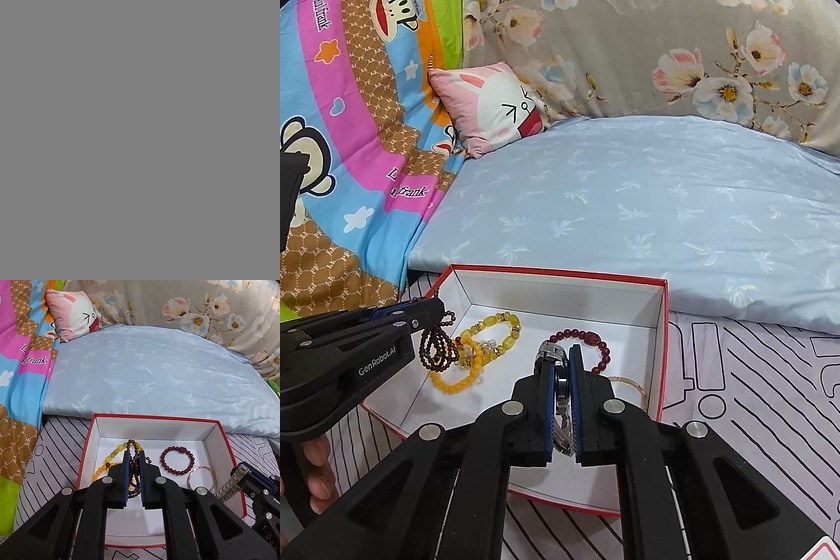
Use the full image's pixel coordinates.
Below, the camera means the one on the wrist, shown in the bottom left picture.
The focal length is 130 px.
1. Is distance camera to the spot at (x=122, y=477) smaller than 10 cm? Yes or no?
yes
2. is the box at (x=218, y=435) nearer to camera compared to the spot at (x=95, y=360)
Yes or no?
yes
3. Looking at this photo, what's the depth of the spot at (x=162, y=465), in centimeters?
about 22.0 cm
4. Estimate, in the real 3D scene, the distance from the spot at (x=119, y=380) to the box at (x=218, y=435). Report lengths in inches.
about 9.8 in
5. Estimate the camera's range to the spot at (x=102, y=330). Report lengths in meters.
about 0.669 m
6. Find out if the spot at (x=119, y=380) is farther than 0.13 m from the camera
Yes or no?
yes
